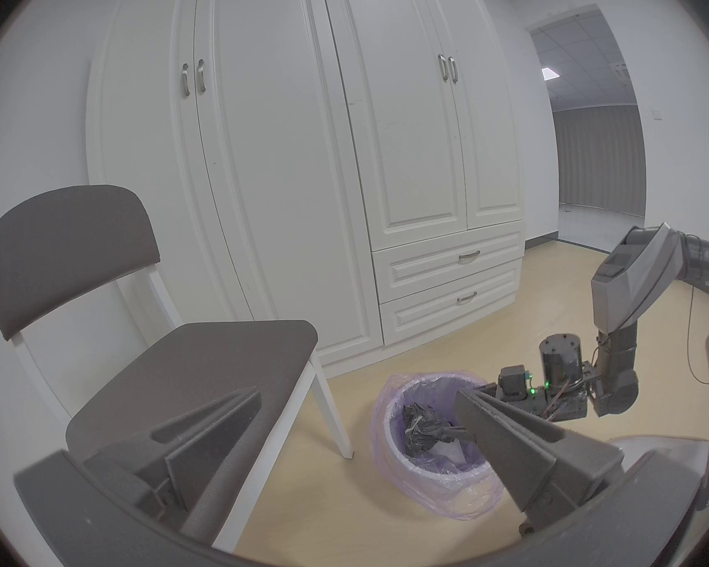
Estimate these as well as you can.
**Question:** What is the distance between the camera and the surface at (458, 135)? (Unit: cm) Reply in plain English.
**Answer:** Depth: 61.2 centimeters.

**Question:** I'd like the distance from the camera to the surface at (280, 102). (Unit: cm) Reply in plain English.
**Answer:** Around 44.2 centimeters.

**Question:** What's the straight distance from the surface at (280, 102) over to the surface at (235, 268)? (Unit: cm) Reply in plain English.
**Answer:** ~46.7 centimeters

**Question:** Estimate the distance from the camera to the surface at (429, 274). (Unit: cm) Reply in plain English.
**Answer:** That's 74.7 centimeters.

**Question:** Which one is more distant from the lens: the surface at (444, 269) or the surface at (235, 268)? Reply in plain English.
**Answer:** It would be the surface at (444, 269).

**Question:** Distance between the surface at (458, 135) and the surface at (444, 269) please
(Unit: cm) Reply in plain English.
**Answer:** About 48.5 centimeters, straight-line.

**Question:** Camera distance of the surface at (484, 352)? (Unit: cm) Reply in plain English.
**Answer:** Approximately 74.4 centimeters.

